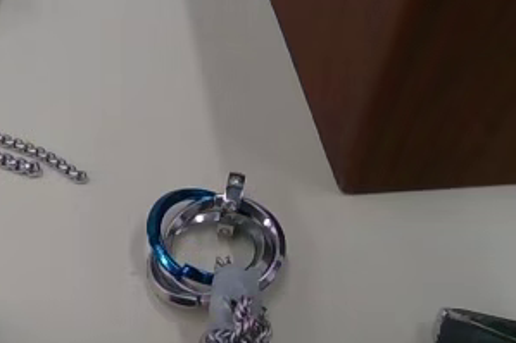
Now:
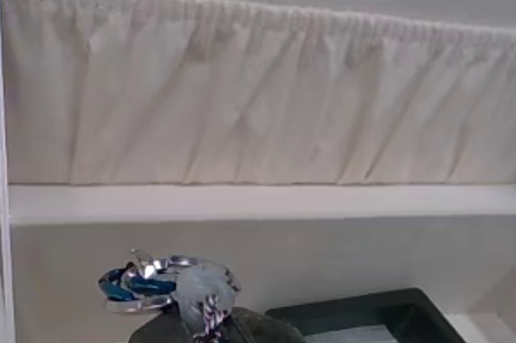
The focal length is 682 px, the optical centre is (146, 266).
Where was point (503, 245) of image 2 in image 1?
out of view
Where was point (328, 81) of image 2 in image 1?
out of view
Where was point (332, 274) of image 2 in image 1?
out of view
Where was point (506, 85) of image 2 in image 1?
out of view
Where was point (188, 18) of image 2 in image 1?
out of view
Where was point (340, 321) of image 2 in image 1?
out of view
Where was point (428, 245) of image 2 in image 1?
out of view
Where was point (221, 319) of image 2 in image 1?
on the gripper
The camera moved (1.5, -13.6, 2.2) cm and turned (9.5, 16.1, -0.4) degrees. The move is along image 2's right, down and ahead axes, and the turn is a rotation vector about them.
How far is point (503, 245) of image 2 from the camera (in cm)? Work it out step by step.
Match in image 1: out of view, so can't triangulate
Depth ≈ 25.0 cm
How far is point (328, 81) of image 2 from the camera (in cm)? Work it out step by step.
Match in image 1: out of view, so can't triangulate
Depth ≈ 21.6 cm
